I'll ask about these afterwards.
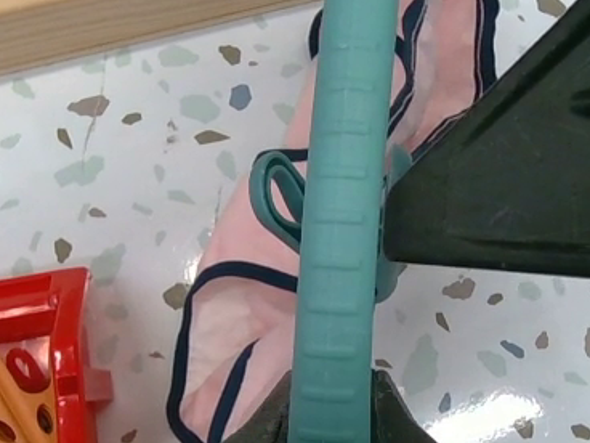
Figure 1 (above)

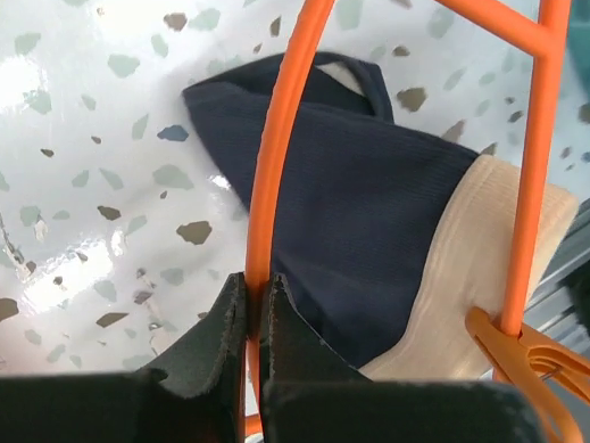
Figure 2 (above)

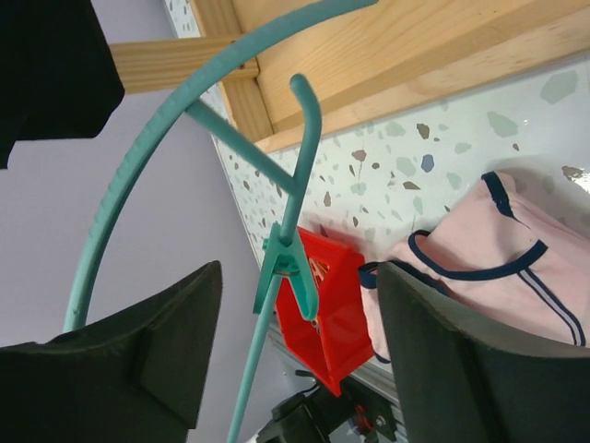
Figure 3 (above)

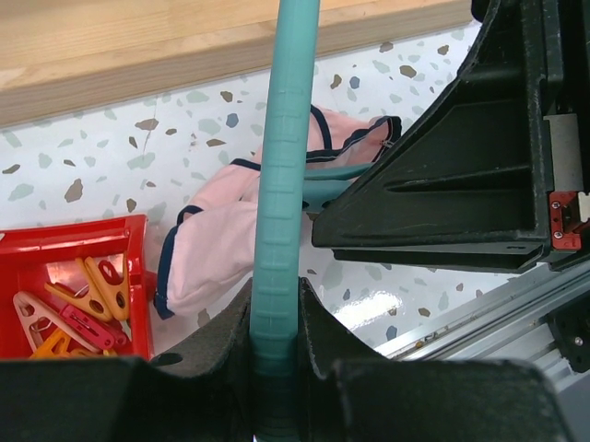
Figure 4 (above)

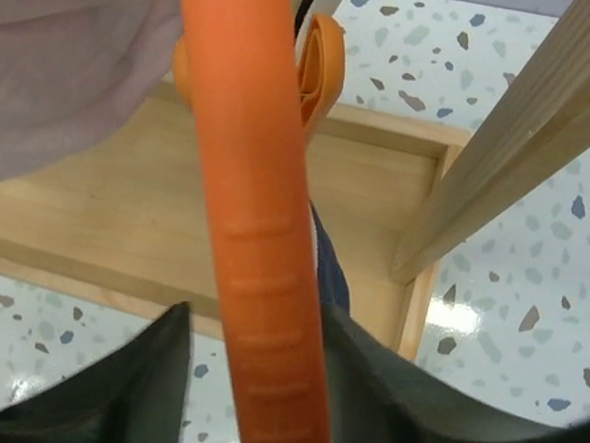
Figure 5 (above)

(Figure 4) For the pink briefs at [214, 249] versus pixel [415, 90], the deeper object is pixel [415, 90].
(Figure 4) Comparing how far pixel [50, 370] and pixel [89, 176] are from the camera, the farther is pixel [89, 176].
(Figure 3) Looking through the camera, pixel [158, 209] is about 70.0 centimetres away.
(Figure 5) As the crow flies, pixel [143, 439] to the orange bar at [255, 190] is 4.4 centimetres.
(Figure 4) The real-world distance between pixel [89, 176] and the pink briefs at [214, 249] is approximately 14.6 centimetres.
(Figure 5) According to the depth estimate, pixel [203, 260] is 51.8 centimetres from the camera.
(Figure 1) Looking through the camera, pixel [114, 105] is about 36.1 centimetres away.
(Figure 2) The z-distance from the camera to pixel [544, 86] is 12.1 centimetres.
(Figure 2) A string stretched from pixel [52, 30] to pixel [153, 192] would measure 9.3 centimetres.
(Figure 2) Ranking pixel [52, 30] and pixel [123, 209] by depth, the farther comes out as pixel [123, 209].
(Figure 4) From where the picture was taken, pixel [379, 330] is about 35.8 centimetres away.
